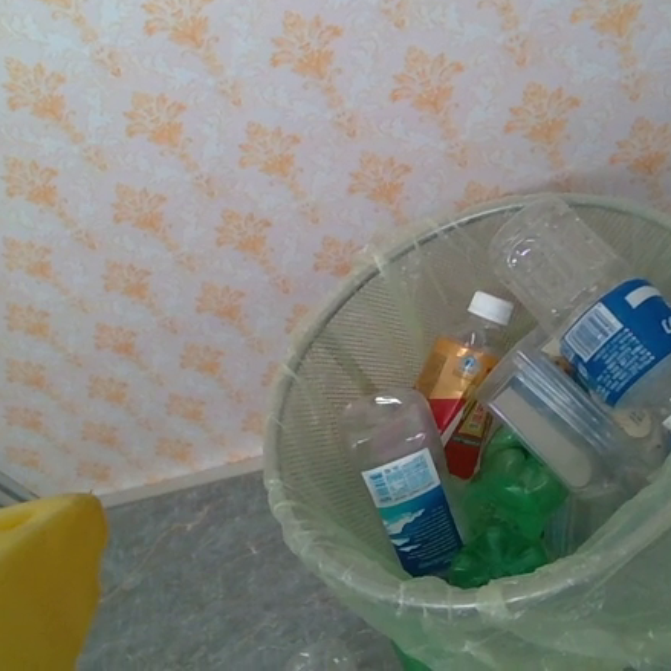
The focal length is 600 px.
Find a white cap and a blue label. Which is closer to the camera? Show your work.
White cap: at (489, 307), depth ≈ 42.6 cm
Blue label: at (630, 330), depth ≈ 31.4 cm
Depths: 31.4 < 42.6
Closer: blue label
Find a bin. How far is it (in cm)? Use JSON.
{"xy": [625, 602], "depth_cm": 21.2}
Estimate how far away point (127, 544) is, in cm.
75.0
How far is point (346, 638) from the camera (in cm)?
53.9
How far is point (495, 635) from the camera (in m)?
0.226
